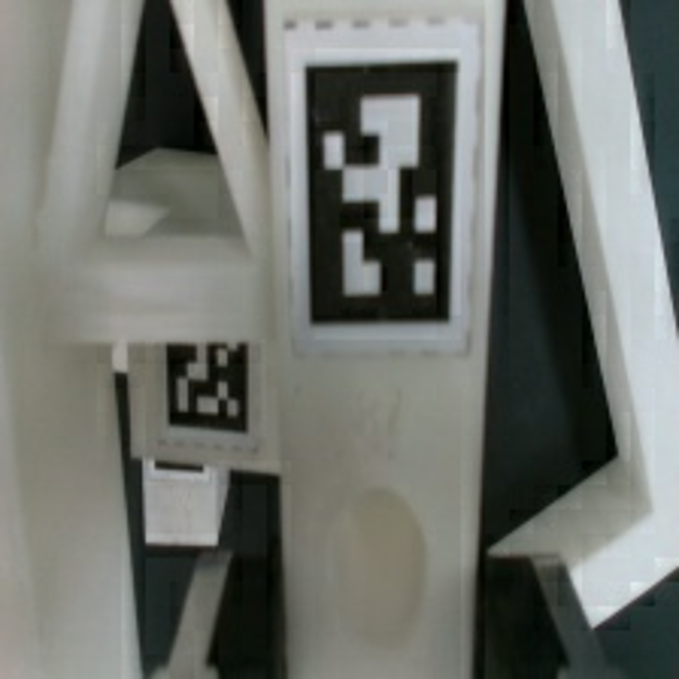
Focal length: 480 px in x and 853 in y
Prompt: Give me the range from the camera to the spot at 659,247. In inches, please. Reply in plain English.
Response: The distance from the camera to the spot at 659,247 is 7.2in.

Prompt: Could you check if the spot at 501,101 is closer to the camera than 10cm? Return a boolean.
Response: False

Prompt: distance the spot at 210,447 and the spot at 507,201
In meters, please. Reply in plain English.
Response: Straight-line distance, the spot at 210,447 to the spot at 507,201: 0.144m.

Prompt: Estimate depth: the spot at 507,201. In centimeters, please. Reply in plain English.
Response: From the viewpoint of this photo, the spot at 507,201 is 20.8cm away.

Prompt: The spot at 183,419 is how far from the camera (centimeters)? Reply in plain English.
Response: The spot at 183,419 lies at roughly 12.1cm from the camera.

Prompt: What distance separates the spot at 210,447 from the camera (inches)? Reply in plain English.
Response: The distance between the lens and the spot at 210,447 is 4.8in.

